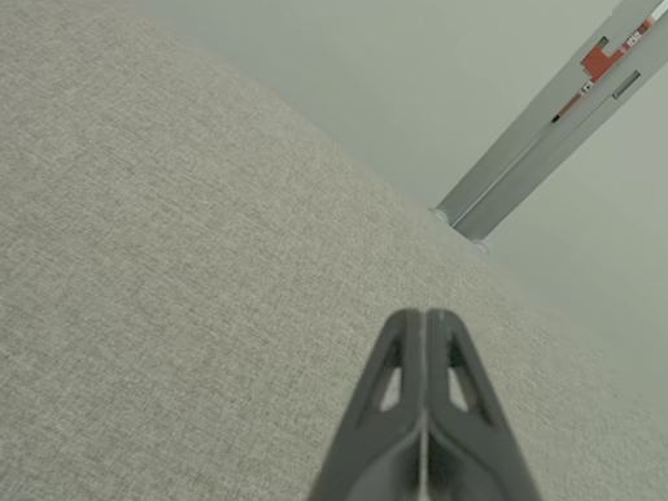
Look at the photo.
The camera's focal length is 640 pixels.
> is point [291, 82] more distant from the lens than point [283, 475]
yep
> Estimate the distance between the camera and point [528, 77]. Don't use digits.
twenty-seven inches
> What is the depth value of point [371, 239]? Don't use digits.
fourteen inches
> Tell me how far into the scene point [572, 100] sits, measured from the camera. Don't use digits.
twenty-seven inches
> what is distance of point [553, 113] to the camera
Don't use digits.
twenty-seven inches
> Work out how far point [608, 130] is from the camera's viewpoint. Don't use digits.
twenty-seven inches
> How distant is point [371, 239] from point [291, 82]? Don't use digits.
seventeen inches
> Point [528, 77] to point [572, 100], how far? Don't use digits.
two inches
